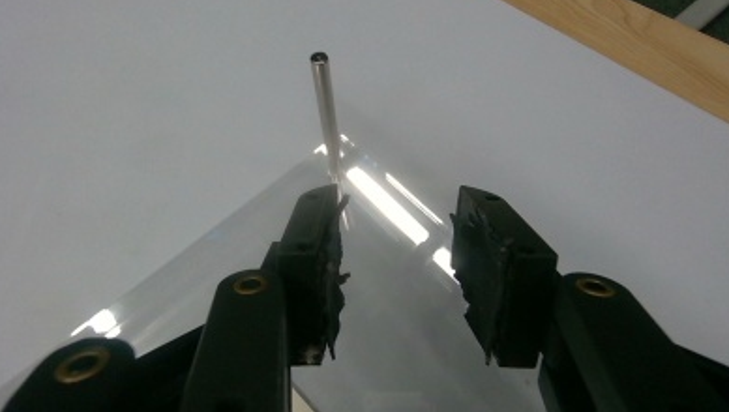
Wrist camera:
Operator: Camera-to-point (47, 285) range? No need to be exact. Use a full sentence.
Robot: Seen from the camera, point (47, 285) lies at a depth of 17 cm.
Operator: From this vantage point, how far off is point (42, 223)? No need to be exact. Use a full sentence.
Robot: Point (42, 223) is at a depth of 19 cm.
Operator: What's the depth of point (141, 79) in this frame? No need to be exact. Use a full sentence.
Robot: Point (141, 79) sits 23 cm from the camera.
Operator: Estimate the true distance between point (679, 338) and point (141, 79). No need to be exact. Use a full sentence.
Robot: A string stretched from point (679, 338) to point (141, 79) would measure 28 cm.
